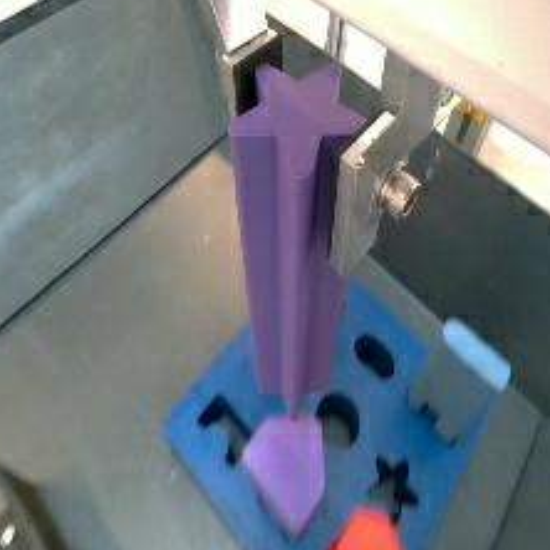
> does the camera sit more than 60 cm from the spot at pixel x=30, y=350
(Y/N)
N
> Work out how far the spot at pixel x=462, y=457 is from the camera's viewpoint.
35.4 cm
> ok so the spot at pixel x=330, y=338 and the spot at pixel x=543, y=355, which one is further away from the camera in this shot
The spot at pixel x=543, y=355
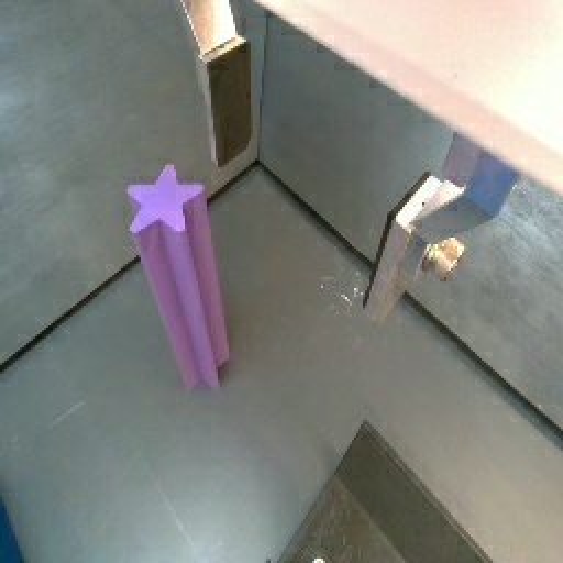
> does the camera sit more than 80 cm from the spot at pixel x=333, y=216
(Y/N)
N
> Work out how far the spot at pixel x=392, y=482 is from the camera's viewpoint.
23.8 cm
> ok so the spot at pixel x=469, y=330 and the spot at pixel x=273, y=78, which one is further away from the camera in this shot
The spot at pixel x=273, y=78
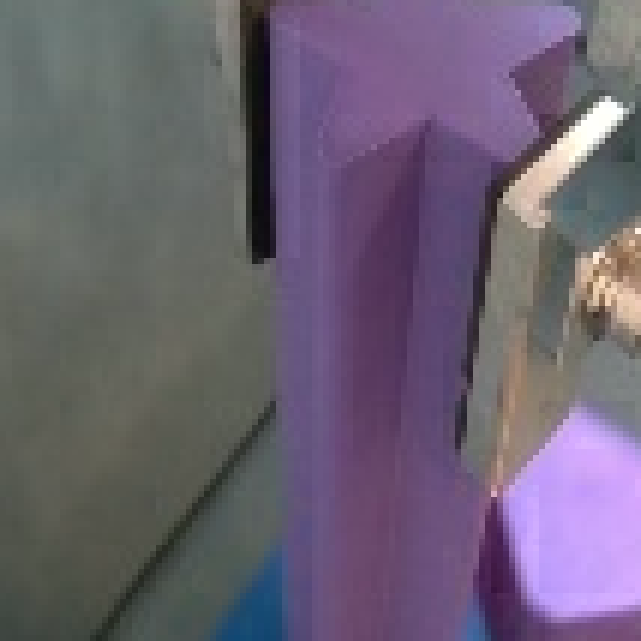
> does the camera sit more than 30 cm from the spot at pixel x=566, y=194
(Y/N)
N
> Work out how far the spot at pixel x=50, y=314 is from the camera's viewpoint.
38.4 cm
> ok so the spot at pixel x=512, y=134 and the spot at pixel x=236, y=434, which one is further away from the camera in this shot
The spot at pixel x=236, y=434
